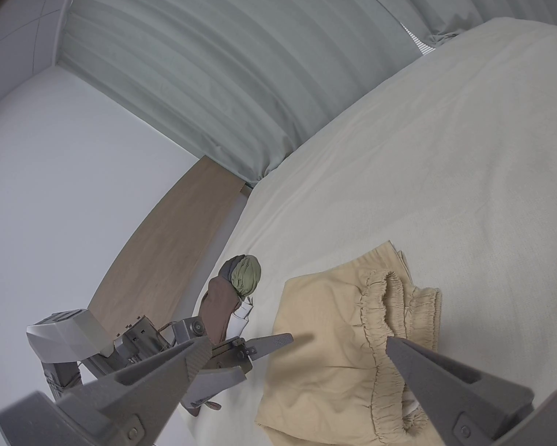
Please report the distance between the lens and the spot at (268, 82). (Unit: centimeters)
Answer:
98.9 centimeters.
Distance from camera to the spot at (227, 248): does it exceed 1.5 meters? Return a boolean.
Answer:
False
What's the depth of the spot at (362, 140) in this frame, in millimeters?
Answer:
523 millimeters.
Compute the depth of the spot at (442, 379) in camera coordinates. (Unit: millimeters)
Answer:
38 millimeters.
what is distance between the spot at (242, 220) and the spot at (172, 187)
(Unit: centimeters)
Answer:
52.2 centimeters.
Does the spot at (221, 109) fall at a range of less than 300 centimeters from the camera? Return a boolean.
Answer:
True
